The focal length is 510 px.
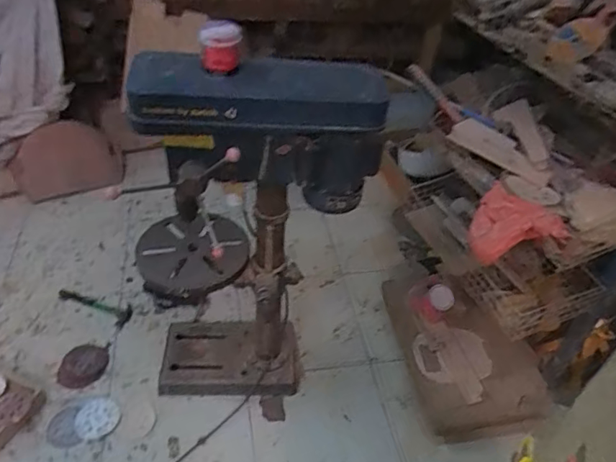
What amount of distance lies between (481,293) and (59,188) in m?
1.651

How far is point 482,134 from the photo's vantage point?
1190 mm

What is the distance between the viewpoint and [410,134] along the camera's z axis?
2.198 m

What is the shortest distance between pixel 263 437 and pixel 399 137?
1382 millimetres

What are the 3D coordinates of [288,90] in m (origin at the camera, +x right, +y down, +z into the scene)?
(-0.035, -0.257, 0.926)

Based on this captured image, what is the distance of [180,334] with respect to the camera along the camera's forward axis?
159.9 centimetres

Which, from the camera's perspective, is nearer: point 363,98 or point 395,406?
point 363,98

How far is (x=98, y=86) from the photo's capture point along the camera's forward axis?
2314 millimetres

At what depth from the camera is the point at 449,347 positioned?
1.436m

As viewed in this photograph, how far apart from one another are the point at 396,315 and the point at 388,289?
85mm

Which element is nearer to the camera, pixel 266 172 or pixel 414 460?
pixel 266 172

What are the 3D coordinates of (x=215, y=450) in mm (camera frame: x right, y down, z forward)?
(-249, 592, 1364)

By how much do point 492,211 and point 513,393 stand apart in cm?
57.3

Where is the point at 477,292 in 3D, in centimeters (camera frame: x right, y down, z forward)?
(44.2, 16.1, 132.3)

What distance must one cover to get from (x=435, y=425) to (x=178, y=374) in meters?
0.747

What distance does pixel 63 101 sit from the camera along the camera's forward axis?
7.019 ft

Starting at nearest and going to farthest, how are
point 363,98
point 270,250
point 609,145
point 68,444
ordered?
point 363,98, point 270,250, point 68,444, point 609,145

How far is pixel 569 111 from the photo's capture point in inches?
66.20

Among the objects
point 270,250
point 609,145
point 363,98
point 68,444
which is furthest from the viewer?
point 609,145

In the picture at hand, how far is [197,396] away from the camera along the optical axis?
4.814 ft

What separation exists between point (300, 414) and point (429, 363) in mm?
397

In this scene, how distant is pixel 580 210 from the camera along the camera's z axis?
1056 millimetres
